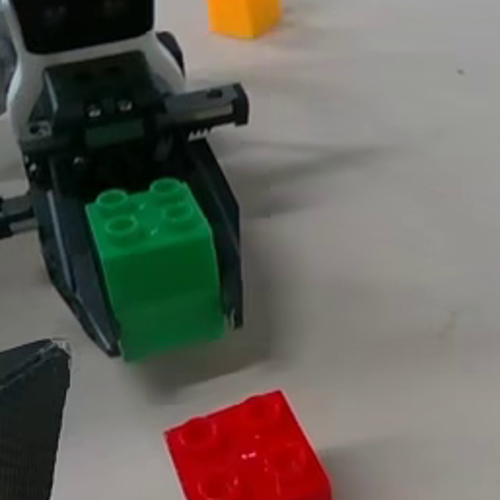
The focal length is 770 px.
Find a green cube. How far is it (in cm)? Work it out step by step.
Location: (150, 236)
Opposite edges: (141, 194), (179, 345)
Size in the image = √((179 - 141)² + (345 - 194)²) = 156 px
True size ≈ 4.5 cm
Distance = focal length · true size / size in the image = 770 · 4.5 / 156 = 22.2 cm
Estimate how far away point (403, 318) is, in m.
0.249
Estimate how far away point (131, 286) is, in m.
0.212
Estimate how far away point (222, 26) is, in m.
0.429
